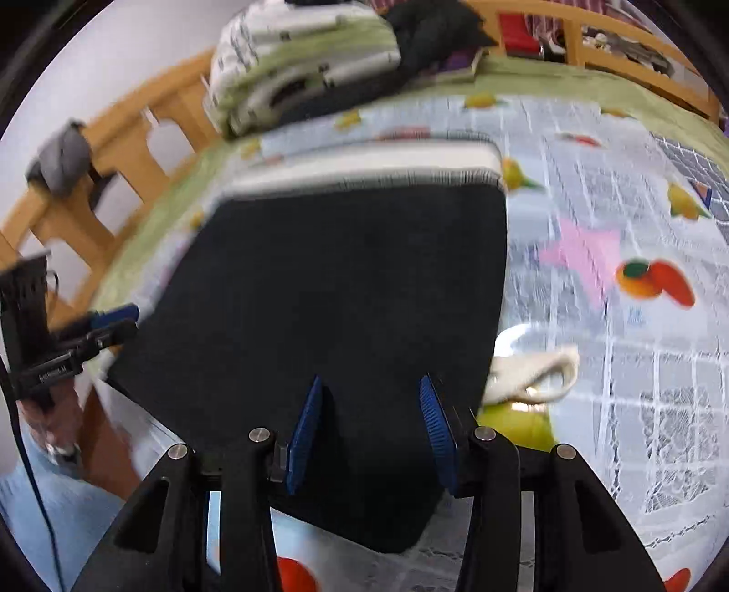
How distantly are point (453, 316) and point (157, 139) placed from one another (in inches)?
39.03

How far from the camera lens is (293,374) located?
0.448ft

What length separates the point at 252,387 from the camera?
0.143 meters

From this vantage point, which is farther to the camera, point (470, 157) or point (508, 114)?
point (508, 114)

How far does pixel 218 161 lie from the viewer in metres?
0.624

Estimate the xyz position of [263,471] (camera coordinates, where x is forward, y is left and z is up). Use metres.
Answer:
(0.063, 0.029, -0.043)

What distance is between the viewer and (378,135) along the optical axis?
36.0 centimetres

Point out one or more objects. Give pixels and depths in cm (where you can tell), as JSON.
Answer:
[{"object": "pants", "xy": [346, 292], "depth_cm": 14.9}, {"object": "cream drawstring", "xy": [533, 374], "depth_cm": 12.7}, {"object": "wooden bed rail", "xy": [141, 163]}]

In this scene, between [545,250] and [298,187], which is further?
[298,187]

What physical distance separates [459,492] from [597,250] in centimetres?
20.7

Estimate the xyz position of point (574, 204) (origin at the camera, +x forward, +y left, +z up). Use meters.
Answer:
(0.194, -0.187, 0.097)

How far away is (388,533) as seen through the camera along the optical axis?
0.096 meters

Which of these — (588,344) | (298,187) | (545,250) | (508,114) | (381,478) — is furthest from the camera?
(508,114)

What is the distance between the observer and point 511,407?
0.132 m

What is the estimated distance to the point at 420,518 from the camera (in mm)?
97

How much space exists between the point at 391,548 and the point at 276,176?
295 mm

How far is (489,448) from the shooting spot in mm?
67

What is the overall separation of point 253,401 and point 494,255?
5.95 inches
